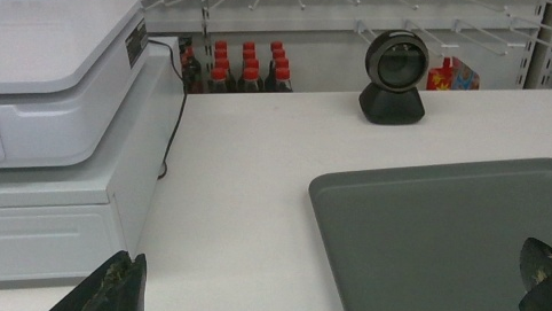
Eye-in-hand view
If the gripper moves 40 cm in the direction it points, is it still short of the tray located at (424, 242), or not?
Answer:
No.
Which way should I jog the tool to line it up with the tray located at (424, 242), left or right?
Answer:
Right.
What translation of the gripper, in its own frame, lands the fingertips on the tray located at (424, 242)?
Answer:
13.3 cm right / 24.3 cm down / 27.8 cm forward.
